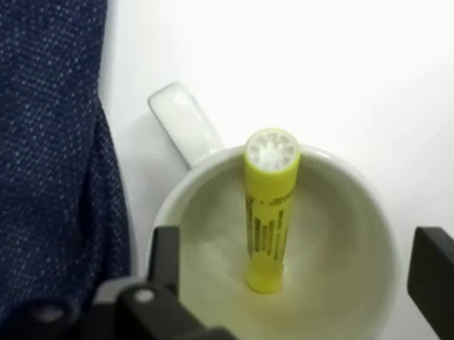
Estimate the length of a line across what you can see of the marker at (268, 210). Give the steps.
Physical size ≈ 1.6 cm
Opposite edges: (245, 208), (290, 213)
Apparent size = √((290 - 245)² + (213 - 208)²) = 45 px
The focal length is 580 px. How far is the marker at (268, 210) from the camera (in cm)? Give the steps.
Depth = focal length × physical size / apparent size = 580 × 1.6 / 45 = 20.6 cm
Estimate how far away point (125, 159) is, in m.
0.293
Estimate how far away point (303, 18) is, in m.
0.276
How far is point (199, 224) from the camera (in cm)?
27.8
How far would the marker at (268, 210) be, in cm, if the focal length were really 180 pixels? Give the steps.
Depth = focal length × physical size / apparent size = 180 × 1.6 / 45 = 6.4 cm
